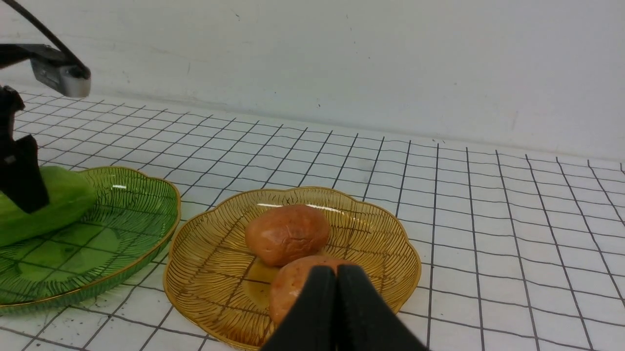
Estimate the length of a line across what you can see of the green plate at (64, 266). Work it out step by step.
Real size ≈ 22.0 cm
Opposite edges: (14, 312), (156, 178)
Apparent size = √((156 − 14)² + (312 − 178)²) = 195 px
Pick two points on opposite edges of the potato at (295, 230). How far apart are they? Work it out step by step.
Real size ≈ 9.0 cm
Opposite edges: (249, 248), (326, 218)
Apparent size = √((326 − 249)² + (248 − 218)²) = 83 px
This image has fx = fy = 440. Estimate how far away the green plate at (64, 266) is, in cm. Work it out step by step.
Distance from the camera = focal length × real size ÷ apparent size = 440 × 22.0 ÷ 195 = 49.6 cm
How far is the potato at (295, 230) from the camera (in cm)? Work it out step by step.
Distance from the camera = focal length × real size ÷ apparent size = 440 × 9.0 ÷ 83 = 47.7 cm
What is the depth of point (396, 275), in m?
0.47
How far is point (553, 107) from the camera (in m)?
0.73
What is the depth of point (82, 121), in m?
0.85
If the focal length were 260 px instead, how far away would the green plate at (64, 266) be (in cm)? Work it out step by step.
Distance from the camera = focal length × real size ÷ apparent size = 260 × 22.0 ÷ 195 = 29.3 cm
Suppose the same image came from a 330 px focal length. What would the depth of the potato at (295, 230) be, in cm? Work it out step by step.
Distance from the camera = focal length × real size ÷ apparent size = 330 × 9.0 ÷ 83 = 35.8 cm
